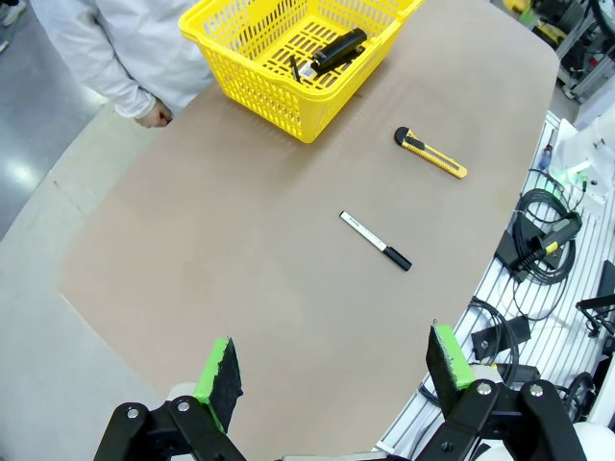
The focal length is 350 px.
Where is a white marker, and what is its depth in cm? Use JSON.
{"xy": [356, 225], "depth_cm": 53.3}
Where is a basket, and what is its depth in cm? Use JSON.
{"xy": [248, 38], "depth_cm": 54.2}
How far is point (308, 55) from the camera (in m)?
0.614
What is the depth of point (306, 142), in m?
0.550
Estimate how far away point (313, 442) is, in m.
0.453
